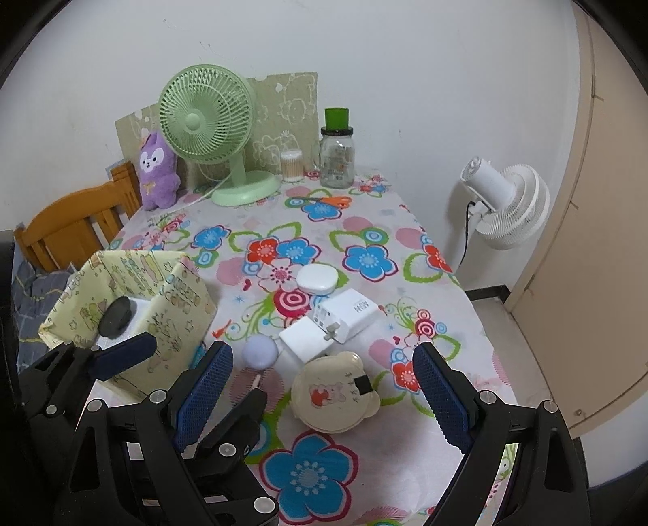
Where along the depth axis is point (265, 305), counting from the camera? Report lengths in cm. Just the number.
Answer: 30.9
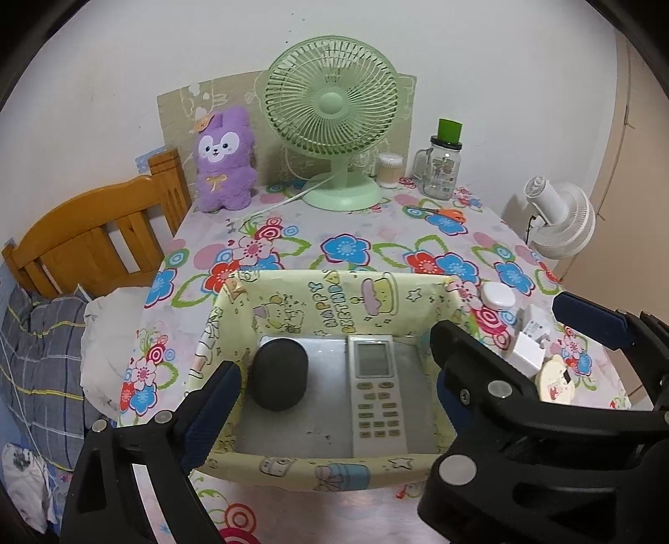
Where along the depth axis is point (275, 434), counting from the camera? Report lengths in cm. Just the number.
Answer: 19.9
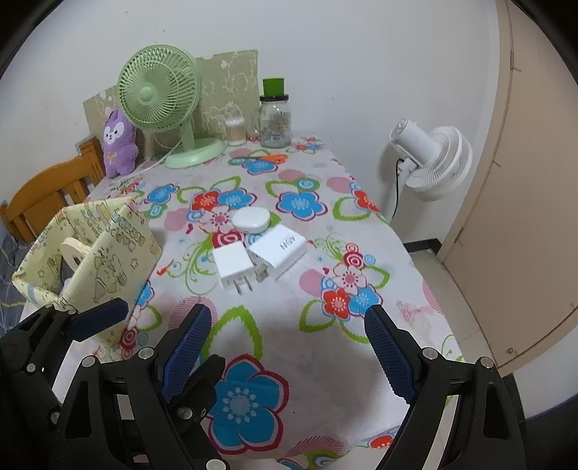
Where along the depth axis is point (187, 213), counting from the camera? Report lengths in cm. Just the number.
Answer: 34.6
